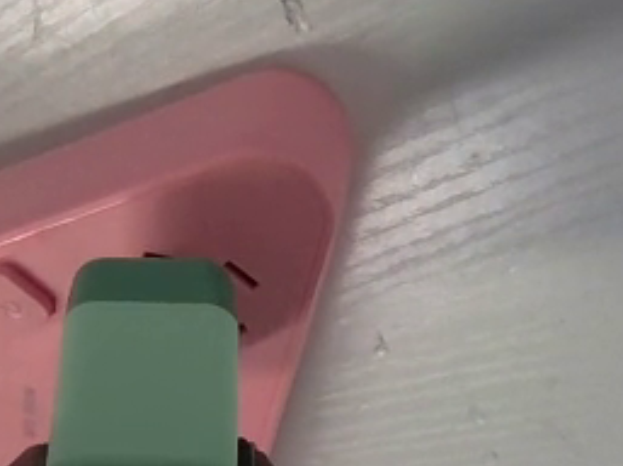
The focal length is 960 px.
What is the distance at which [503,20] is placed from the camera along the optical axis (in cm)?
17.2

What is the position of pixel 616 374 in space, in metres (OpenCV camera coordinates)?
(0.062, 0.029, 0.202)

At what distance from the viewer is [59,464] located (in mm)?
118

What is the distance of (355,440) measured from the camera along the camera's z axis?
230 mm

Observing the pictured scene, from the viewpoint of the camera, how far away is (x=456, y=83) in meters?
0.180

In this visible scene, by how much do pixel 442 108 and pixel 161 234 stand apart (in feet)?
0.185

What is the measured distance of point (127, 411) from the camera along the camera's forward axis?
12.5cm

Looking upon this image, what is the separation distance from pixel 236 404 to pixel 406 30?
8.1cm

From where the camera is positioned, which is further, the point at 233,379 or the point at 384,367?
the point at 384,367

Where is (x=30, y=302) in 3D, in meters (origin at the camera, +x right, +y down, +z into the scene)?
(-0.055, 0.013, 0.180)

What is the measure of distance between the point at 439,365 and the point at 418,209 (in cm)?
3.8

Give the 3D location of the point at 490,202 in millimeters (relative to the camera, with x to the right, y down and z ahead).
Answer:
(34, -5, 190)

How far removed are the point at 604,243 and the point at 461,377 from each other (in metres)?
0.044

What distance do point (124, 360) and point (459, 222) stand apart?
86 mm

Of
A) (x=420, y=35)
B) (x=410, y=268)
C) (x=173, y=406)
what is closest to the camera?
(x=173, y=406)

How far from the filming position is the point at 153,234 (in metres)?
0.171

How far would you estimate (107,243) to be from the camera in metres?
0.174

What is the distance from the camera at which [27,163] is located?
0.650 ft

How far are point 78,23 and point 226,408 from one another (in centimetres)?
10.1

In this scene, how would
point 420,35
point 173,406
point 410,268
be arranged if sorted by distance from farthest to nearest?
point 410,268 → point 420,35 → point 173,406

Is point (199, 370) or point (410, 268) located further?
point (410, 268)

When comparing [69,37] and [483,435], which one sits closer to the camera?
[69,37]

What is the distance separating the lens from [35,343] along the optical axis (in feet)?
0.618
